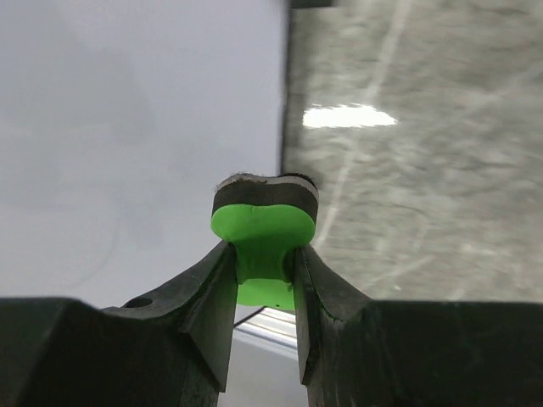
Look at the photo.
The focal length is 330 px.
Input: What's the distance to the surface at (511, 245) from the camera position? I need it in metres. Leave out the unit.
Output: 0.240
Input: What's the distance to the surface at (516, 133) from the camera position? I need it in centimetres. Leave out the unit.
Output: 20.3
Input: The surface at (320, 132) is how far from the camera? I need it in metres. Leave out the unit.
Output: 0.264
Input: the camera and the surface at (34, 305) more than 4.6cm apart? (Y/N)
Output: N
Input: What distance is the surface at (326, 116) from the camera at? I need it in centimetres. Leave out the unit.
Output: 25.5
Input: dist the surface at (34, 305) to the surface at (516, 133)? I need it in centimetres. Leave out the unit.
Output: 24.7
